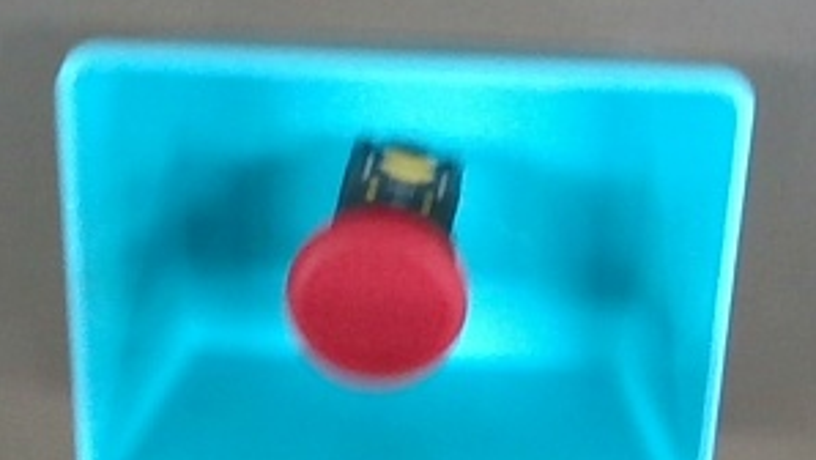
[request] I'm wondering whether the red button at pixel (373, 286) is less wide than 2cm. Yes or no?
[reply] no
